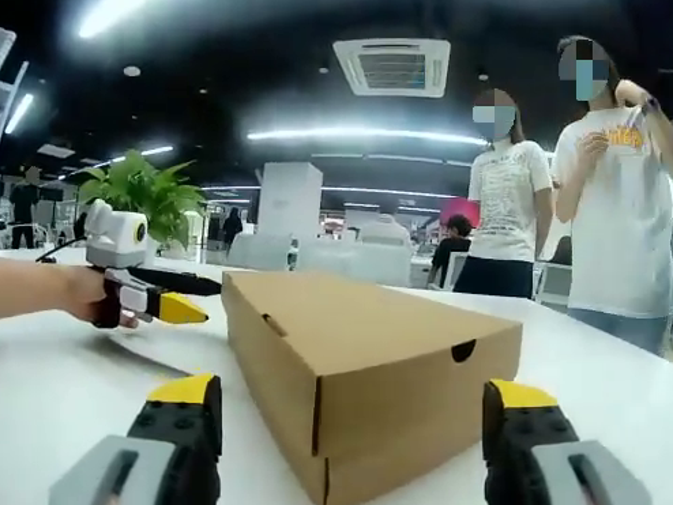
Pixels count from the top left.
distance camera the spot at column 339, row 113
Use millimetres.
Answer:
3237 millimetres
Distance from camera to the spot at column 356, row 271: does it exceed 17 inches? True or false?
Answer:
true
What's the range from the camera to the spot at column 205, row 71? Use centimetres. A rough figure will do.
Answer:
228 centimetres
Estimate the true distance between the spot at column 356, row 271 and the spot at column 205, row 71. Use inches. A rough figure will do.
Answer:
106 inches
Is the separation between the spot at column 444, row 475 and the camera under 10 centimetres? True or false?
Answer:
false
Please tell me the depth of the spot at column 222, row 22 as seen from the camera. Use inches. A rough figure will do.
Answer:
64 inches
